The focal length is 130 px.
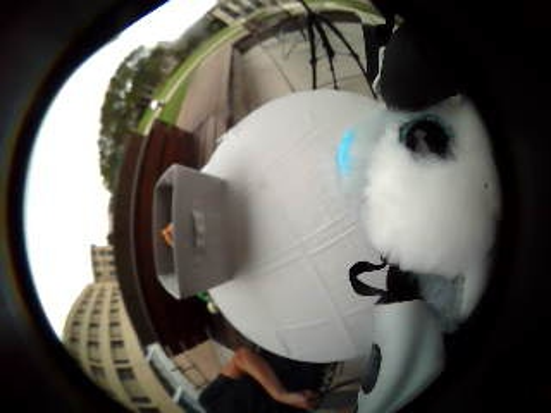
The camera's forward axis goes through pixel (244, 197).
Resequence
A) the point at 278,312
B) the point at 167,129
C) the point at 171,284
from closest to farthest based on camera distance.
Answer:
the point at 278,312
the point at 171,284
the point at 167,129

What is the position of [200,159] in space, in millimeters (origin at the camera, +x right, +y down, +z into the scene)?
(-431, -379, 1240)

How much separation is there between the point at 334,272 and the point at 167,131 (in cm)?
180.4

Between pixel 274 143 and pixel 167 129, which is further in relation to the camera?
pixel 167 129

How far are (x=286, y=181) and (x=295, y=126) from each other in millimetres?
134

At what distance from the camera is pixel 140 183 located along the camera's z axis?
1021 mm

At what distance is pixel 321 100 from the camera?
0.23 metres

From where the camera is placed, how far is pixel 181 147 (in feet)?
4.57

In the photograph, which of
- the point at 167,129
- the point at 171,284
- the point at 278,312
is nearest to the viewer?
the point at 278,312

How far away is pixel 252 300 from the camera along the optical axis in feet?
0.96

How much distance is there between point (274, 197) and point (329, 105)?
24.1 cm

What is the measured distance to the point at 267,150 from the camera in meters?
0.32

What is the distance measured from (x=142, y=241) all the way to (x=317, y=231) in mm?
1241

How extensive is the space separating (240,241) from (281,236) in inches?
4.70

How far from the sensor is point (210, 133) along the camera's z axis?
3.952 feet

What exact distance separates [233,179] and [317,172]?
22.9 centimetres

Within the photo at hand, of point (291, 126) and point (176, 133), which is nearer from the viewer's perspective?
point (291, 126)

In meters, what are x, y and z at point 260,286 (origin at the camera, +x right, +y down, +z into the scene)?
(0.038, 0.213, 0.281)

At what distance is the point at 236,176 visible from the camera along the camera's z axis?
0.38m

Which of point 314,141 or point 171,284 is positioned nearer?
point 314,141

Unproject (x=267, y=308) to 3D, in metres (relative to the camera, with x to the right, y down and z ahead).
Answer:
(0.055, 0.269, 0.259)

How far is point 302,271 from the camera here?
22.6 cm

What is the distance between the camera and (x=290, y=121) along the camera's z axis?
28.5 cm
